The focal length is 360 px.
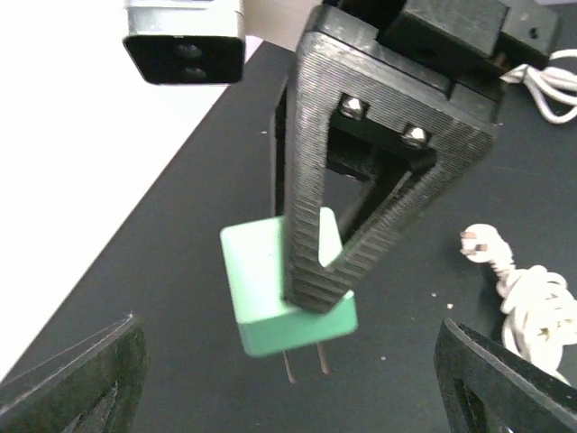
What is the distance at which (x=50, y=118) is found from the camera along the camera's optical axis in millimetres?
475

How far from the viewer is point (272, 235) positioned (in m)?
0.118

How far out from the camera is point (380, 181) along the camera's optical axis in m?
0.149

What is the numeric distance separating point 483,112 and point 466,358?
2.79 inches

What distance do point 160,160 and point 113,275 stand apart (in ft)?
0.717

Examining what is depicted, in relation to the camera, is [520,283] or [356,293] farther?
[356,293]

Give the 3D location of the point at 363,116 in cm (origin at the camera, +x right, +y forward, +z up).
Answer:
(2.2, 10.4, 3.0)

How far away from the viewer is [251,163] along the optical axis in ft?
1.773

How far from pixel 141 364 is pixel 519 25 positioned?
0.442 ft

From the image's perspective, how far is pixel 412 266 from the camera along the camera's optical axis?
1.199 feet

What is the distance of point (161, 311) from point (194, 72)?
0.363 meters

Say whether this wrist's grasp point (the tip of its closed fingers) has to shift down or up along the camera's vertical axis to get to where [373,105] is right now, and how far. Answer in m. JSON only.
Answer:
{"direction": "up", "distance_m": 0.066}

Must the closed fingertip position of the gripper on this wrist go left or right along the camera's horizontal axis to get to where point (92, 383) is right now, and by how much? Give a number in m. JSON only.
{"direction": "left", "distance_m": 0.040}

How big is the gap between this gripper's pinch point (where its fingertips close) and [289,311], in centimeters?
2.1

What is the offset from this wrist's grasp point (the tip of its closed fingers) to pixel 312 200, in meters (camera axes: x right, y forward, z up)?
(0.006, 0.014, 0.039)

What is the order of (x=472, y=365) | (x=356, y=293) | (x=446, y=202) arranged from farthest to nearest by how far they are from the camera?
(x=446, y=202)
(x=356, y=293)
(x=472, y=365)

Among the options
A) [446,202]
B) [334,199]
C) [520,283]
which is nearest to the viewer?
[520,283]

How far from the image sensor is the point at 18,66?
1.452 feet

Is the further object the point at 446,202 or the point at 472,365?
the point at 446,202

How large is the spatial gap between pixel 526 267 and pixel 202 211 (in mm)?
400

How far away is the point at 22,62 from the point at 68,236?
235mm

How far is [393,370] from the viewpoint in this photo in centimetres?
31.7

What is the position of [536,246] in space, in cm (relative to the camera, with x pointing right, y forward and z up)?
(23.8, 33.6, -2.6)

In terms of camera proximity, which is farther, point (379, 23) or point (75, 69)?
point (75, 69)

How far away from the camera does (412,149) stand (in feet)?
0.366

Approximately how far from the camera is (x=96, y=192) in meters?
0.537

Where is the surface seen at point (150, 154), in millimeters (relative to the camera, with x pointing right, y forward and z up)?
(-237, 600, 110)
